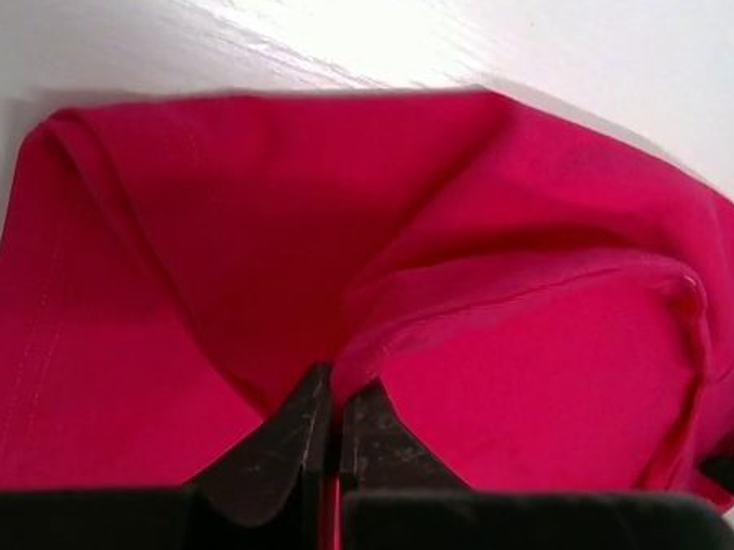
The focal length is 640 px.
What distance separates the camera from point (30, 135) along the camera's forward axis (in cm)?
15.6

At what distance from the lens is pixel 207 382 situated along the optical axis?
0.216 metres

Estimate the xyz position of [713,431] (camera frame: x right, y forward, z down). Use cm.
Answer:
(26.5, 48.1, 12.0)

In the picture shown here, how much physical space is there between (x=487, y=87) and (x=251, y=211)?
9.3cm

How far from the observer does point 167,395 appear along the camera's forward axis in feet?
0.690

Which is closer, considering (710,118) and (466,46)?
(466,46)

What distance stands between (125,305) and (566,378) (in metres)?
0.239

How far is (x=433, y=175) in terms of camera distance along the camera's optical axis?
22.7 cm

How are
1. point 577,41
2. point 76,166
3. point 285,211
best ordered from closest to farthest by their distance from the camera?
point 76,166
point 285,211
point 577,41

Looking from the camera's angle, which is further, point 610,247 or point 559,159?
point 610,247

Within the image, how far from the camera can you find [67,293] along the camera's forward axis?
7.02 inches

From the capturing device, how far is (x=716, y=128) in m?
0.305

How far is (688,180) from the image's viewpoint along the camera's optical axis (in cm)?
30.4

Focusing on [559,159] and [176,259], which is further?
[559,159]

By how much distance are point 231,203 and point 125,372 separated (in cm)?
6.3

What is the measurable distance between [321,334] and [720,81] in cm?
21.4

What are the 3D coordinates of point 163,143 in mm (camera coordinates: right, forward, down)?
(-54, 170, -35)

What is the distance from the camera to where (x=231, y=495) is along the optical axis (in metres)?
0.073

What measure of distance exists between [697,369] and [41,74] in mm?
405

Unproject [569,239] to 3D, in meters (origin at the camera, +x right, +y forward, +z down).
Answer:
(0.088, 0.278, -0.015)

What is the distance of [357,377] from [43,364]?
107mm

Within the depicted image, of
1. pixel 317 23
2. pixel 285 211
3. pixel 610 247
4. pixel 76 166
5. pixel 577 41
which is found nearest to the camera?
pixel 76 166

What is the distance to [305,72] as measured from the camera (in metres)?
0.186
